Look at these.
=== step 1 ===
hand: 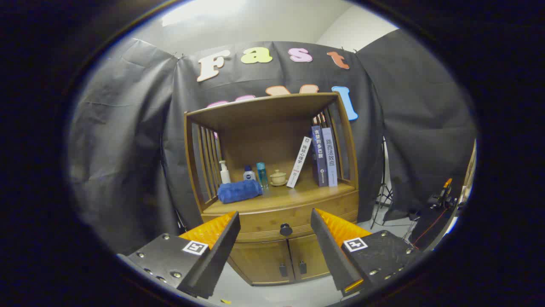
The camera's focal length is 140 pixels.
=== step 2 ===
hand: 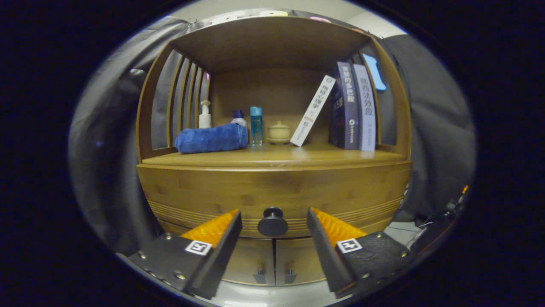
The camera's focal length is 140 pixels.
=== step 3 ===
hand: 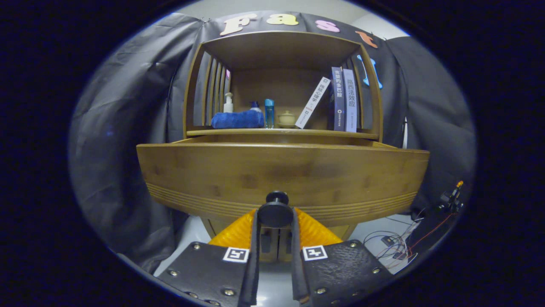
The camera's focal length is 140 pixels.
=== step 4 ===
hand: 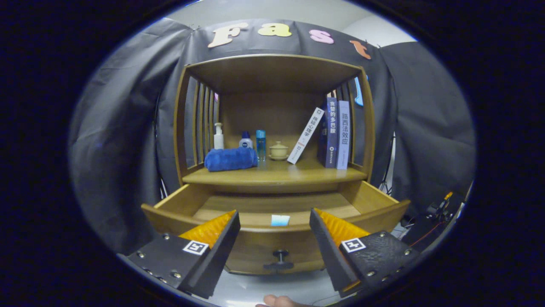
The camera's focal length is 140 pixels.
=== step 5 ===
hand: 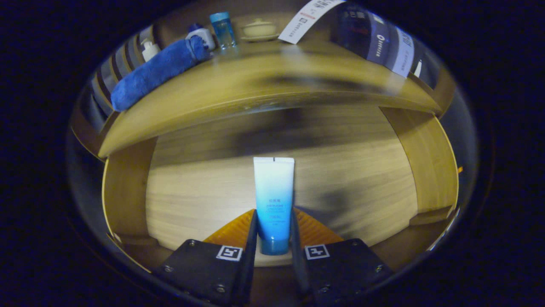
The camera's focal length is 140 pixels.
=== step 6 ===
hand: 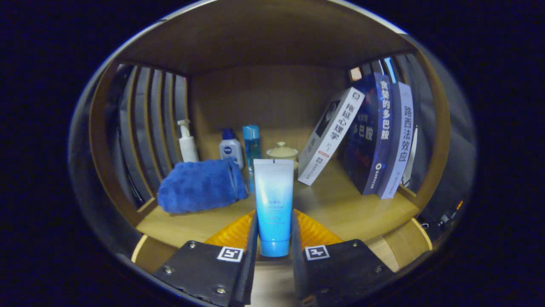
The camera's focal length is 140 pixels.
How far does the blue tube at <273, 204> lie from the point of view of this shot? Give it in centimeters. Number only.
12.3
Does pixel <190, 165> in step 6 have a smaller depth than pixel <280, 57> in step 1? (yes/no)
yes
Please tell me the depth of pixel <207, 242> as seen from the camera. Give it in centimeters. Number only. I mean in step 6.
7.3
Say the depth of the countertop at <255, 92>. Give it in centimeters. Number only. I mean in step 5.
8.0
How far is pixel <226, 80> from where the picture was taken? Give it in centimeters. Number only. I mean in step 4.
43.4
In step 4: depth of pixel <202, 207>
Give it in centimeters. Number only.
37.4
